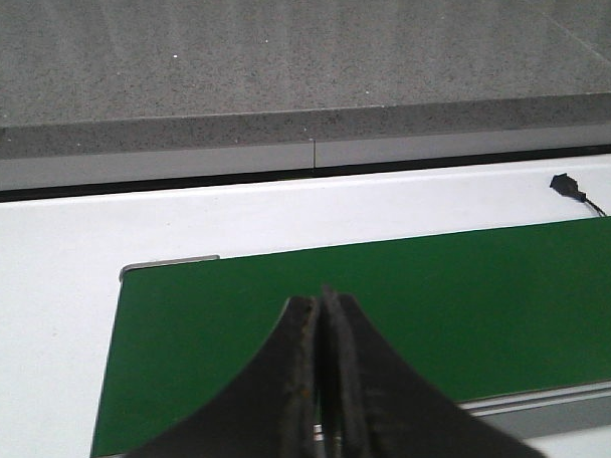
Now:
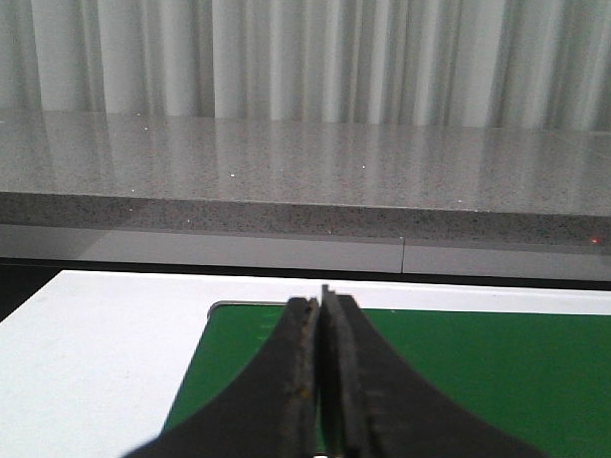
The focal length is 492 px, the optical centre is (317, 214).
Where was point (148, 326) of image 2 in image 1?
[63, 271]
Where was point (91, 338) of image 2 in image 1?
[7, 295]
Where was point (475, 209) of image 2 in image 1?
[382, 104]
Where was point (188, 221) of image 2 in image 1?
[78, 145]
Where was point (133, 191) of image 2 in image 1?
[5, 116]
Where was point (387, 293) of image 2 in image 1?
[301, 195]
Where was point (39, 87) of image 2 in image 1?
out of view
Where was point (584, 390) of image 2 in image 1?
[462, 321]
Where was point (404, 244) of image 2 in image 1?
[313, 143]
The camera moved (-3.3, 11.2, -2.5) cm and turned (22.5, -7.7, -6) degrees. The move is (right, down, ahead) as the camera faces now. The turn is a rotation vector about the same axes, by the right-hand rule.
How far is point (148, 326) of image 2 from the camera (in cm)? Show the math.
In image 1: (63, 271)
Lens distortion: small
With the camera's turn undone = (63, 271) rotated by (-22.5, 7.7, 6) degrees = (103, 450)
Shift in y = 450 - 326 = 124 px
Pixels from centre = 450 - 214 = 236 px
Depth = (focal length * move down - pixels from centre * move ahead) / shift = (492 * 11.2 - 236 * (-2.5)) / 124 = (5510.4 - (-590)) / 124 = 6100.4 / 124 = 49.2 cm
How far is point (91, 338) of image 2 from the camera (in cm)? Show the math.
In image 1: (7, 295)
Lens distortion: small
With the camera's turn undone = (7, 295) rotated by (-22.5, 7.7, 6) degrees = (41, 469)
Shift in y = 469 - 338 = 131 px
Pixels from centre = 469 - 214 = 255 px
Depth = (focal length * move down - pixels from centre * move ahead) / shift = (492 * 11.2 - 255 * (-2.5)) / 131 = (5510.4 - (-637.5)) / 131 = 6147.9 / 131 = 46.9 cm
